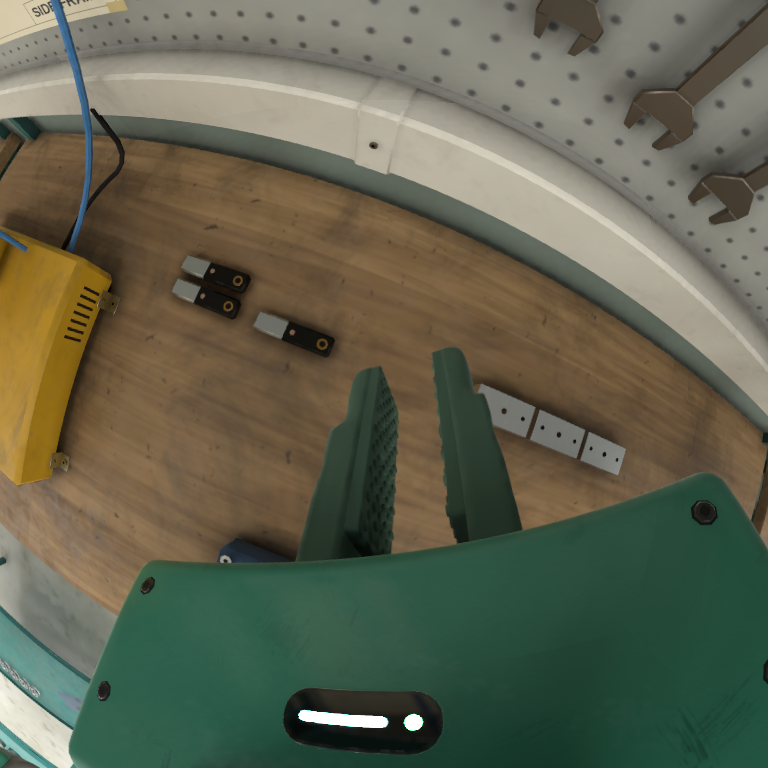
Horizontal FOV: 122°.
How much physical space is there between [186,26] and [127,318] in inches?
14.39

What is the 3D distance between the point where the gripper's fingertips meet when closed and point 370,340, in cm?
28.9

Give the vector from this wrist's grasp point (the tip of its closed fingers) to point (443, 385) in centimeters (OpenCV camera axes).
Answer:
(0.5, 0.9, -4.1)

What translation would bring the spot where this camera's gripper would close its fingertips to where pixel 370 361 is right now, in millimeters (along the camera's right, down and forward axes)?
(-28, -18, 283)

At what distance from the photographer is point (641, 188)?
0.229 metres

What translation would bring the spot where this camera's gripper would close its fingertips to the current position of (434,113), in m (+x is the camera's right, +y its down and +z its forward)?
(0.029, -0.213, 0.091)

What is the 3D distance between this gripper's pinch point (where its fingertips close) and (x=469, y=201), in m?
0.242

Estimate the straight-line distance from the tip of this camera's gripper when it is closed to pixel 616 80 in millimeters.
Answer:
248

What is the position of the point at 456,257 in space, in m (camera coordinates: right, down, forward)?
(0.095, -0.167, 0.450)

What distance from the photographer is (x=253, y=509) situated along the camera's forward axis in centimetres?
40.0

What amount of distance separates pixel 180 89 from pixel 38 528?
638 mm

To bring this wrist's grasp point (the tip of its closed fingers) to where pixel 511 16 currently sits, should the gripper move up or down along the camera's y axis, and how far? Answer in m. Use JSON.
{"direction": "up", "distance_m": 0.231}

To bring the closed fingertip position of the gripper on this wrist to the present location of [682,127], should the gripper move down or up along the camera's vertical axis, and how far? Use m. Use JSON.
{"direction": "up", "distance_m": 0.159}

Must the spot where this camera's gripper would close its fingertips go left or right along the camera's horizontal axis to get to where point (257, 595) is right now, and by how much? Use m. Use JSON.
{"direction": "left", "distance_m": 0.032}

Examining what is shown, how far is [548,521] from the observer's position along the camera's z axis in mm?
440

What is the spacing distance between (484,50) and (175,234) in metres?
0.432

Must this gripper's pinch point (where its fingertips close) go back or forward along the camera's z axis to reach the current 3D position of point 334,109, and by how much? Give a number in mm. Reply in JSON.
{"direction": "forward", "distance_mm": 94}

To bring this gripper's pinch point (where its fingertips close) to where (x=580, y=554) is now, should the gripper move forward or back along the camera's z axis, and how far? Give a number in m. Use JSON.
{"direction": "back", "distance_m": 0.108}

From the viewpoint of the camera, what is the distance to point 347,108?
235mm

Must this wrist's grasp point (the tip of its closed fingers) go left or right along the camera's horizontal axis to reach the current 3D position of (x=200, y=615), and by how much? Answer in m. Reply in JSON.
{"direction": "left", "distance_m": 0.042}
